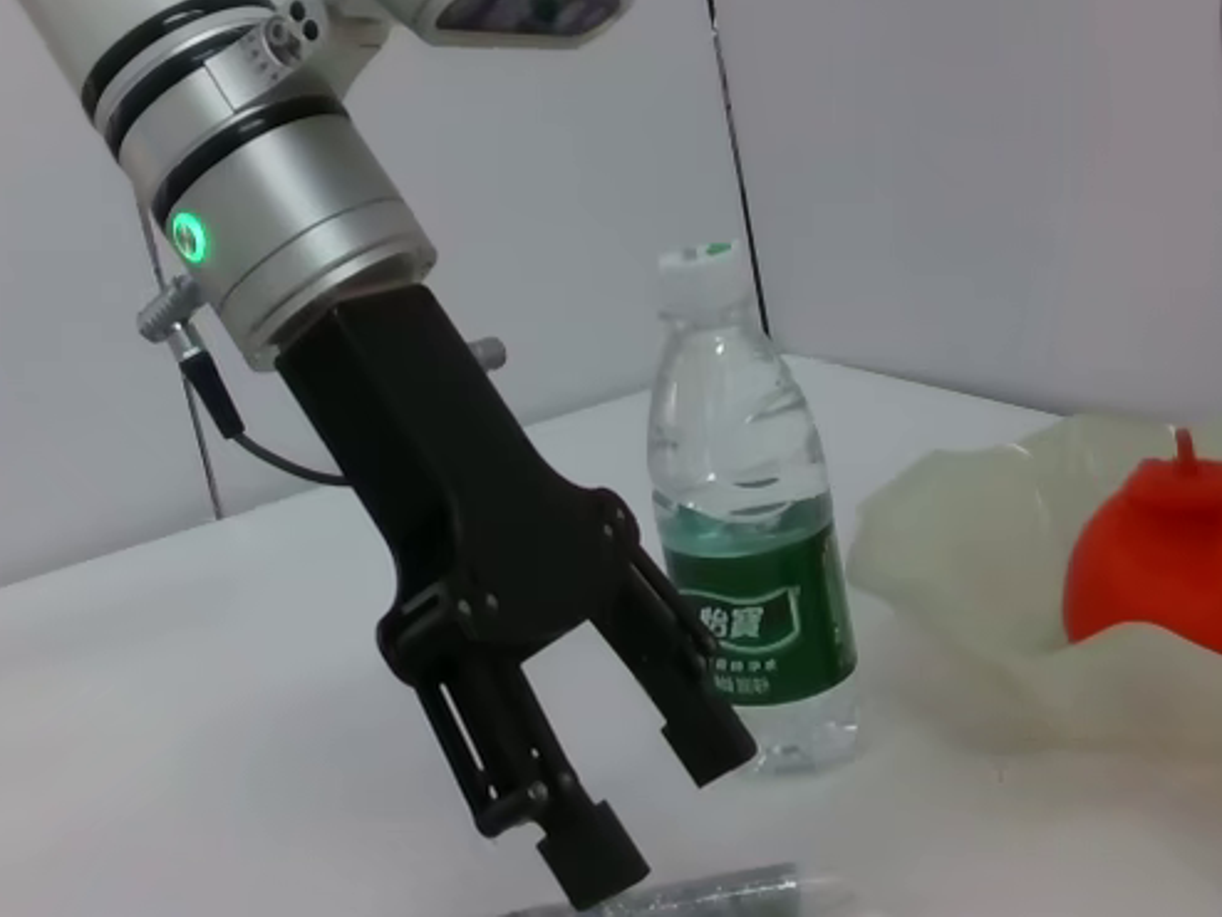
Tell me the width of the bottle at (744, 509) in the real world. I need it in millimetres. 57
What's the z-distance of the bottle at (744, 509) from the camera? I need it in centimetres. 48.7
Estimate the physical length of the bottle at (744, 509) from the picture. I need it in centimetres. 17.8
